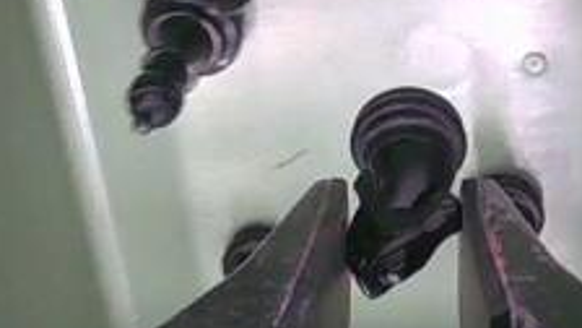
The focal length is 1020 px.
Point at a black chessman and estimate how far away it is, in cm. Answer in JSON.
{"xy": [406, 149], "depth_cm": 14.9}
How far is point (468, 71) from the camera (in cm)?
20.0
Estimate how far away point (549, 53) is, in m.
0.20
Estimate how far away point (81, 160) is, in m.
0.21
